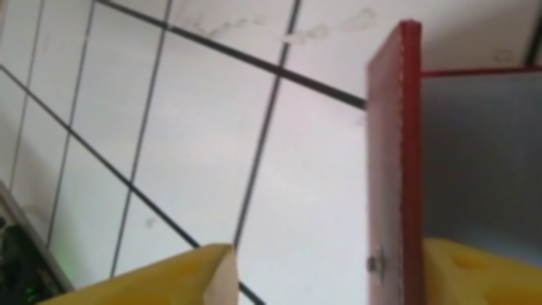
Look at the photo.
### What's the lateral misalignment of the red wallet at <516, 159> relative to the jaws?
58 millimetres to the right

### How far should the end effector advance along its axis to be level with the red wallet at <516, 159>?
47 millimetres

